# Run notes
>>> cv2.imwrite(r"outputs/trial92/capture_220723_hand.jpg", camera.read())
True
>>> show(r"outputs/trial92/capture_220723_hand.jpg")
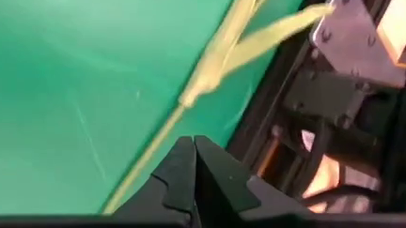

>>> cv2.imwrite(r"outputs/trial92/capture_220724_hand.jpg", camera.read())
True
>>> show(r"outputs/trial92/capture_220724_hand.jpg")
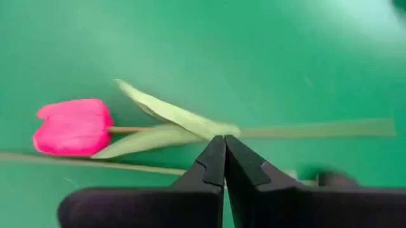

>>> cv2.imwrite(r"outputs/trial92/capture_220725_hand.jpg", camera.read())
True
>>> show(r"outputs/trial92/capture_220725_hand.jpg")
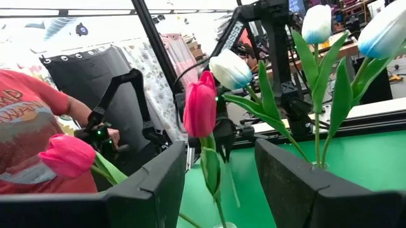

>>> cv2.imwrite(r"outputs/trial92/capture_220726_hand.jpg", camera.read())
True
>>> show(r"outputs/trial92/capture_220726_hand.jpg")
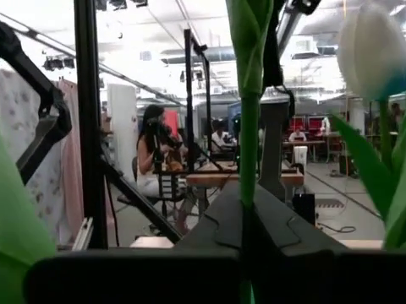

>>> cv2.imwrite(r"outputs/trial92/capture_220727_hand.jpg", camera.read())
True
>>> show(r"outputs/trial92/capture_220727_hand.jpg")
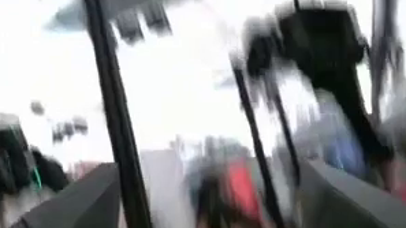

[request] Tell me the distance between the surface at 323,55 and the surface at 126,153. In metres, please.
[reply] 0.365
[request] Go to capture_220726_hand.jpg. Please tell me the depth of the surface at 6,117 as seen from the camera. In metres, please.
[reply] 2.278
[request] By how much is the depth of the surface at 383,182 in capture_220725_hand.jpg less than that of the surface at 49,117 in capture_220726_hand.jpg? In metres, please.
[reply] 0.391
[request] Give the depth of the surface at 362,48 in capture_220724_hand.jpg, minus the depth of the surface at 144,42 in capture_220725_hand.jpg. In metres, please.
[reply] -2.706
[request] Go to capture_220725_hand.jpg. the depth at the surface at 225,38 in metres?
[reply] 0.546
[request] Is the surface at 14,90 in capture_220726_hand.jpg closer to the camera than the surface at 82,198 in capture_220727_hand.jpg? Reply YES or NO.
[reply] NO
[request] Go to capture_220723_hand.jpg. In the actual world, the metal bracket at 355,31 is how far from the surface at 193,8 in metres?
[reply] 0.140
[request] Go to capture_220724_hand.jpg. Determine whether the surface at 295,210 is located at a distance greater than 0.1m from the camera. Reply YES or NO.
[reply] NO
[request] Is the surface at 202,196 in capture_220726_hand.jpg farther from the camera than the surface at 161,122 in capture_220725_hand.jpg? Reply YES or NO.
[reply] NO
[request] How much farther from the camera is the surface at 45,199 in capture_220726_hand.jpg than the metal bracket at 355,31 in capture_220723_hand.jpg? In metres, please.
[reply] 2.310
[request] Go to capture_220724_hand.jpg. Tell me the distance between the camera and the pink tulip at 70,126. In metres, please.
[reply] 0.131
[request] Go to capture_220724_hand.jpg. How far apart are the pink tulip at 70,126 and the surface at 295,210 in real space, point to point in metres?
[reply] 0.138
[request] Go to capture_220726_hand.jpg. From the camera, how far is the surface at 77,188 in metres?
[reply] 2.946
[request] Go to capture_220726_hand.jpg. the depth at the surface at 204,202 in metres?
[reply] 1.876
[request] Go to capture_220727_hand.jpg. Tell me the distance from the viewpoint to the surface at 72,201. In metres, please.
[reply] 0.079
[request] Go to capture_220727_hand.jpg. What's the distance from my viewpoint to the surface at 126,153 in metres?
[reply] 0.748
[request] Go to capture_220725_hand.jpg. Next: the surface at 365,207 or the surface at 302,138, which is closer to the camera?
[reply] surface at 365,207
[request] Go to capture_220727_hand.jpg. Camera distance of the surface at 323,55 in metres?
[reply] 0.557
